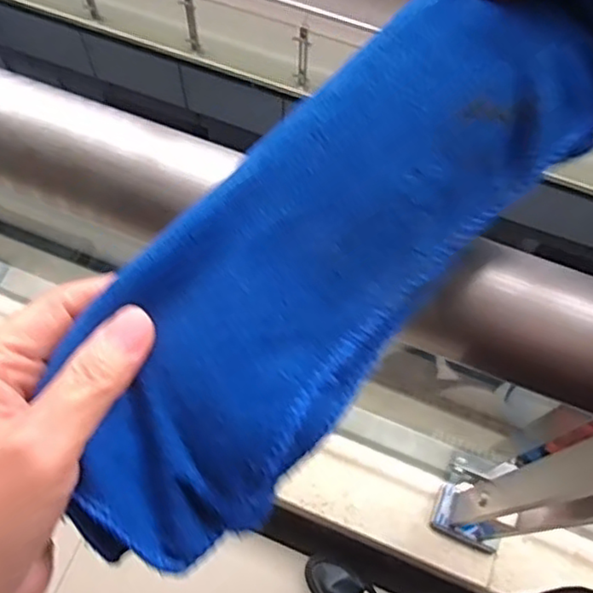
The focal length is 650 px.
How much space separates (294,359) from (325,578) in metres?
1.092

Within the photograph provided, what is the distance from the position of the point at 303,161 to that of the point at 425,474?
107.9cm

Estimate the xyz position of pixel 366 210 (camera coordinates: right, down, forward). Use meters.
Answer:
(0.026, -0.032, 0.239)

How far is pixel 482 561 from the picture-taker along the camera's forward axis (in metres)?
1.172

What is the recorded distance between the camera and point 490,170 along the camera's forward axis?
0.247 metres

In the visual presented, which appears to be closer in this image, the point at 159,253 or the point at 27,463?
the point at 27,463

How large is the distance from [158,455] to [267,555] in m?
1.121

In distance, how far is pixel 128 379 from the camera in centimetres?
22.1

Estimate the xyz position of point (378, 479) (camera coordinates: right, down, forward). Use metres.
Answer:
(0.151, 0.337, 1.207)

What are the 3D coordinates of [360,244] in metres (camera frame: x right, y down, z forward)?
(0.024, -0.019, 0.240)

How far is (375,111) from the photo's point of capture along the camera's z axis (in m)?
0.238

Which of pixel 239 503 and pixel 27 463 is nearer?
pixel 27 463

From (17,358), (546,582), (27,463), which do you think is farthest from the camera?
(546,582)

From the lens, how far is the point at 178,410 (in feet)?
0.737

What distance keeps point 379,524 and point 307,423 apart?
1.024 m

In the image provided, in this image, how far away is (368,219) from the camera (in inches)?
9.43

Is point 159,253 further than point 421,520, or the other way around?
point 421,520

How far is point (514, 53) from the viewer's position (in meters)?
0.240

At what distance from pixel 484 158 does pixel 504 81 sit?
0.093 feet

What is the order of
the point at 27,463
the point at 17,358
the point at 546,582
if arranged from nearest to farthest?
the point at 27,463
the point at 17,358
the point at 546,582

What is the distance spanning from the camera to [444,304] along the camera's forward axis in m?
0.312

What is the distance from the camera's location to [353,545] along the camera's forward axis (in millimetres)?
1232

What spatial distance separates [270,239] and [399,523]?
3.480 ft
